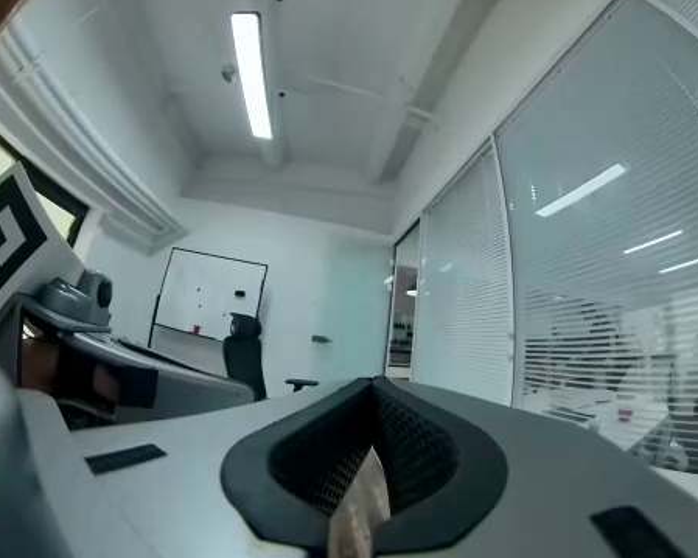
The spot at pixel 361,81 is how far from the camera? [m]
around 1.95 m

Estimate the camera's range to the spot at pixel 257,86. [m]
around 1.50 m

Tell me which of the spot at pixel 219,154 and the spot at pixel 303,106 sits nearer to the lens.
the spot at pixel 303,106

